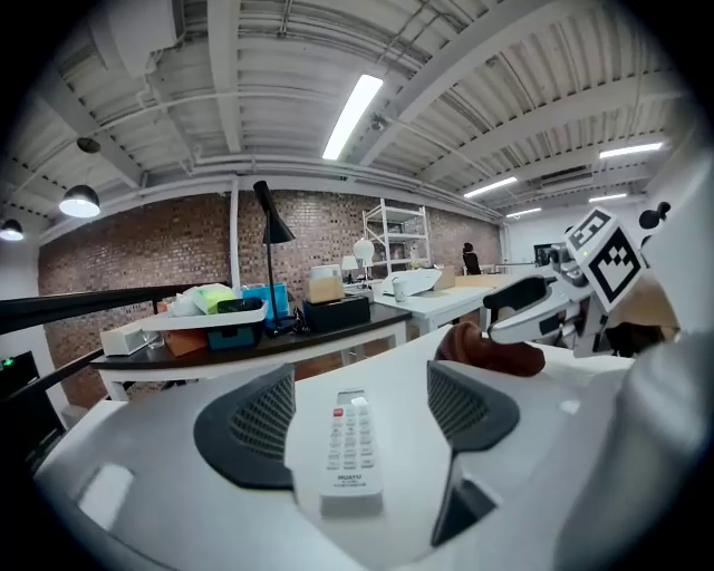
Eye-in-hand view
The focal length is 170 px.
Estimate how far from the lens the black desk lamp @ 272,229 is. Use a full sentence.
The scene depth at the black desk lamp @ 272,229 is 0.57 m.
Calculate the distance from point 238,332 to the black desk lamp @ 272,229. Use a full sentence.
Taking depth into account, point 238,332 and the black desk lamp @ 272,229 are 0.38 m apart.
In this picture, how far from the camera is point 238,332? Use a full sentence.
Along the camera's viewing axis, point 238,332 is 0.40 m out.
